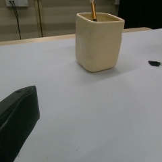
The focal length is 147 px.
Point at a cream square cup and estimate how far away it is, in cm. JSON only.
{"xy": [99, 40], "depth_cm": 27.7}
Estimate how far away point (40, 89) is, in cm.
26.5
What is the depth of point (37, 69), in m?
0.32
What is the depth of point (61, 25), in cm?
154.7
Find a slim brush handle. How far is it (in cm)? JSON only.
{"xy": [93, 10], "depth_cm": 31.8}
